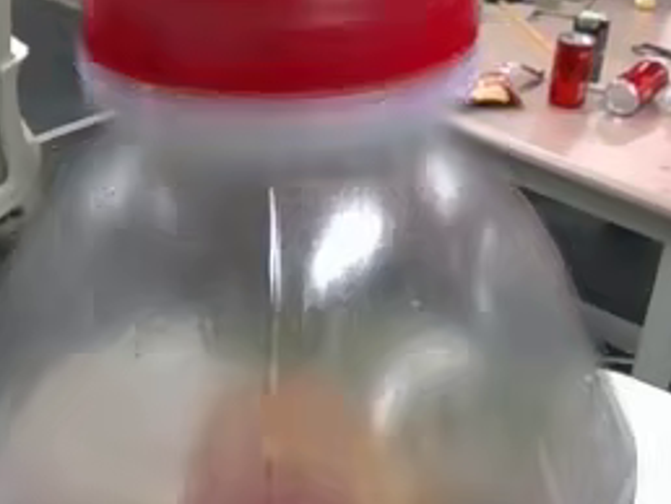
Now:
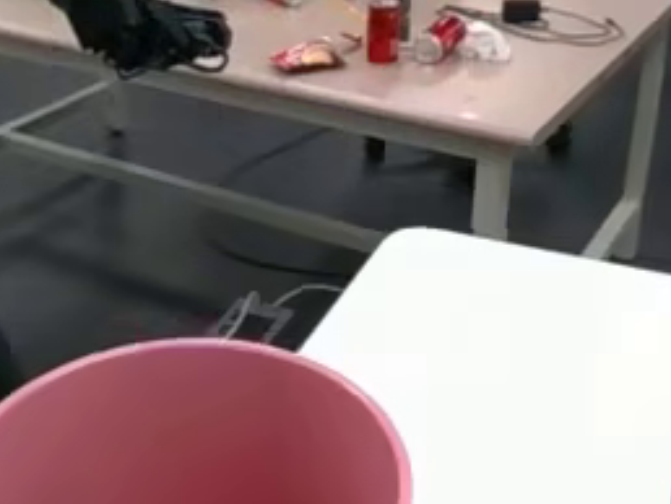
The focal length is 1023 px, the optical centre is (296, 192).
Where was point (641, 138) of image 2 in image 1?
out of view
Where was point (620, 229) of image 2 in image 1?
out of view
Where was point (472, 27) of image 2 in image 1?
out of view
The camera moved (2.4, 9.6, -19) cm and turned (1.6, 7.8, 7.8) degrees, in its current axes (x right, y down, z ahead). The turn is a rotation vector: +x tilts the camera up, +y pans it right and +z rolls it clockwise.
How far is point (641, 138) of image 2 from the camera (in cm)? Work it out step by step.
In image 1: out of view, so can't triangulate
Depth by eye ≈ 242.3 cm
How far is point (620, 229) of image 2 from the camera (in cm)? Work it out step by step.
In image 1: out of view, so can't triangulate
Depth by eye ≈ 236.4 cm
